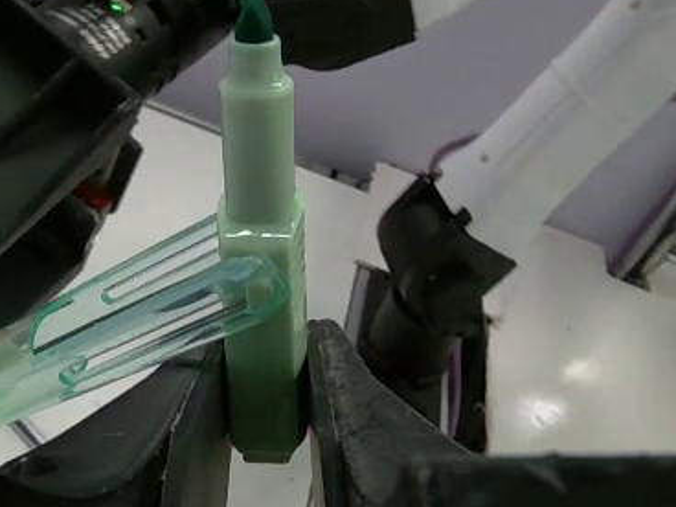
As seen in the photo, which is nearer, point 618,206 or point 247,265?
point 247,265

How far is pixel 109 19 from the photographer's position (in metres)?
0.27

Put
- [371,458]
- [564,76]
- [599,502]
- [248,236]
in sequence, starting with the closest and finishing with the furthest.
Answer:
[599,502] < [371,458] < [248,236] < [564,76]

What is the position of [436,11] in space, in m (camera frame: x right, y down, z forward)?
(0.044, -0.110, 0.329)

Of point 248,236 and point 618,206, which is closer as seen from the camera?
point 248,236

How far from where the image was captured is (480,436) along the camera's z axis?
1.760ft

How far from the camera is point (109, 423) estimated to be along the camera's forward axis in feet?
0.29

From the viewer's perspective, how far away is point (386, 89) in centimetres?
75.2

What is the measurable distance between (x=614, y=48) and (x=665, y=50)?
0.085 ft

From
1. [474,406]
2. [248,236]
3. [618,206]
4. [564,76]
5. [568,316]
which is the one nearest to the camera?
[248,236]

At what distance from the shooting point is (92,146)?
0.697 feet

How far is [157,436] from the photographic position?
8.5 centimetres

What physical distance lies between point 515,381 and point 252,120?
1.758 ft

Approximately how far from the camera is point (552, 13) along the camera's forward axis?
0.69m

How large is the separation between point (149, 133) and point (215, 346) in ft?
1.98

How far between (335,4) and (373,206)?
432 millimetres

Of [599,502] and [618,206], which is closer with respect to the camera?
[599,502]

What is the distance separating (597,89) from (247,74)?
1.165 feet

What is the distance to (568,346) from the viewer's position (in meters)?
0.67

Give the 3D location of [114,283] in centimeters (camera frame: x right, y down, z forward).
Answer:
(-3.8, 0.5, 12.1)

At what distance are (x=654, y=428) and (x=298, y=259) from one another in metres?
0.59

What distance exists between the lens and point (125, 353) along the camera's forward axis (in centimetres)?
11.6

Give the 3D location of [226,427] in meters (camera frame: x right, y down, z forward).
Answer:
(-0.020, 0.031, 0.126)
